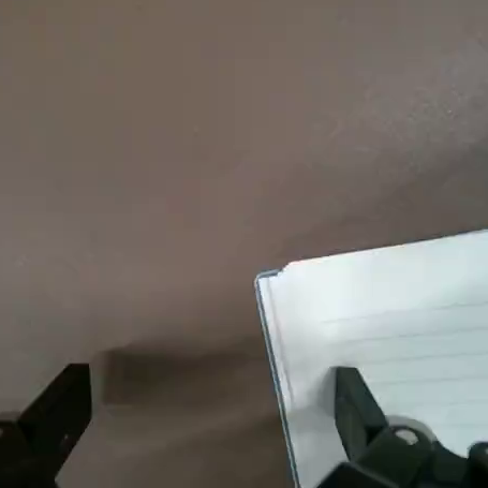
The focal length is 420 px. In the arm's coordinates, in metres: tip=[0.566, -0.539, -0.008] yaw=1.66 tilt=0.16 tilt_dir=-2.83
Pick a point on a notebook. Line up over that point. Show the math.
Notebook: at (427, 327)
Where the gripper would land: (214, 371)
Offset right in the image ≈ 0.074 m
Offset up in the image ≈ 0.019 m
Image right, in the arm's axes = (cos(yaw), sin(yaw)) = (cos(1.66), sin(1.66)) = (-0.089, 0.996)
Image up, in the arm's axes = (-sin(yaw), cos(yaw)) = (-0.996, -0.089)
Move = offset right × image right + offset up × image up = 0.074 × (-0.089, 0.996) + 0.019 × (-0.996, -0.089) = (-0.026, 0.072) m
Target = tip + move = (0.566, -0.539) + (-0.026, 0.072) = (0.540, -0.467) m
Length of the move = √((-0.026)² + 0.072²) = 0.077 m
Lined up to begin with (within 0.02 m)? 0.077 ≥ 0.02, so no
